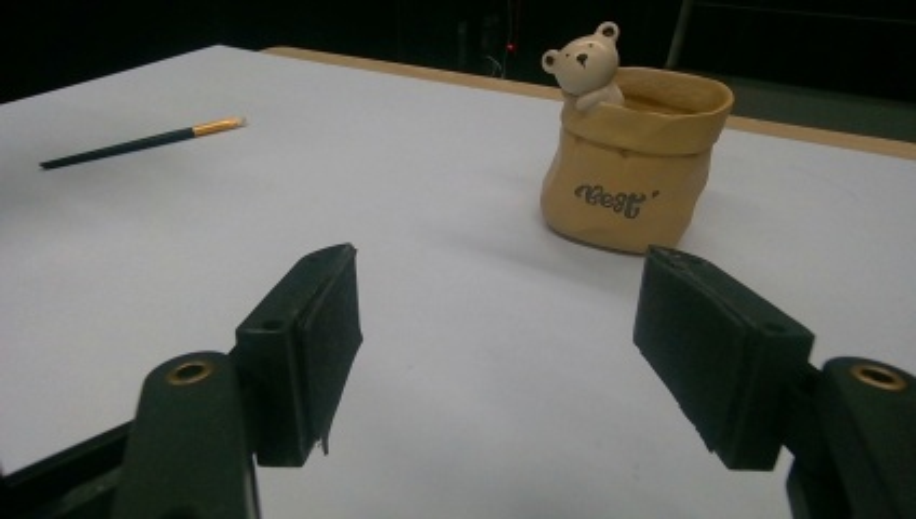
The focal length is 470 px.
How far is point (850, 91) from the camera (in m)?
1.33
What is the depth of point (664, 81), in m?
0.25
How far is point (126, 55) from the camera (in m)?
1.08
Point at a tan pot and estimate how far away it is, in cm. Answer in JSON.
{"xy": [625, 180], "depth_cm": 22.1}
